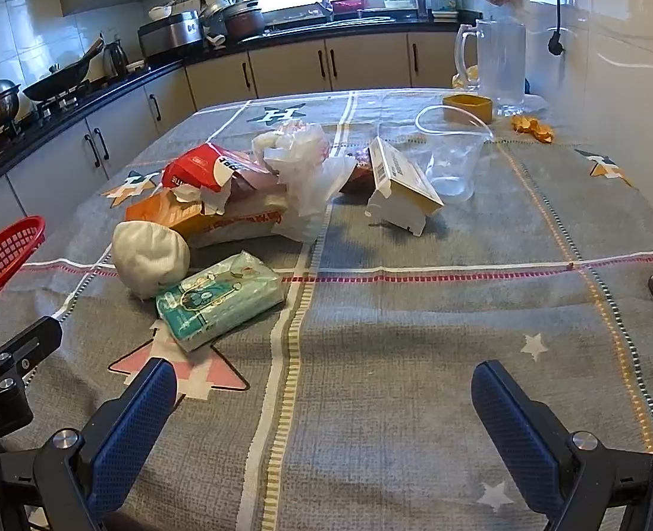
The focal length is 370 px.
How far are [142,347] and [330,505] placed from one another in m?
0.160

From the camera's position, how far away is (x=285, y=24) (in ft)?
5.854

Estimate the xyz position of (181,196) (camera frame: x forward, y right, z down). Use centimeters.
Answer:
(26.3, -11.2, -5.3)

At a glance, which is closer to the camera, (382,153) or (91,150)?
(382,153)

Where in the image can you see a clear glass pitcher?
[499, 62]

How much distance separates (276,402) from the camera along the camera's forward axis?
0.603 feet

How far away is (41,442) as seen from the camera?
157mm

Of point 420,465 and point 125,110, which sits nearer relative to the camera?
point 420,465

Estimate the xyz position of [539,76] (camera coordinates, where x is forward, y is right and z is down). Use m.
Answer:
(0.766, 0.578, -0.505)

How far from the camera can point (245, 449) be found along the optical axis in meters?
0.161

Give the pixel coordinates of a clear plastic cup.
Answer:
(452, 158)

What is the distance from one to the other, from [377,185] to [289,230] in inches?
2.96

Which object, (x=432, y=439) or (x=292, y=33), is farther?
(x=292, y=33)

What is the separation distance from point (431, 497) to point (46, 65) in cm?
203.6

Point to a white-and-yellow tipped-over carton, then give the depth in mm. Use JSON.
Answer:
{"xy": [402, 187], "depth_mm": 264}

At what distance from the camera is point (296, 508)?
13.5 centimetres

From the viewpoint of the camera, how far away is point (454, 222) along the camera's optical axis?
28.8 cm

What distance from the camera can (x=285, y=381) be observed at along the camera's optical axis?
0.636ft

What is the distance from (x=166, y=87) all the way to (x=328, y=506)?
5.770 feet

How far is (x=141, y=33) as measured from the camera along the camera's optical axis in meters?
1.417
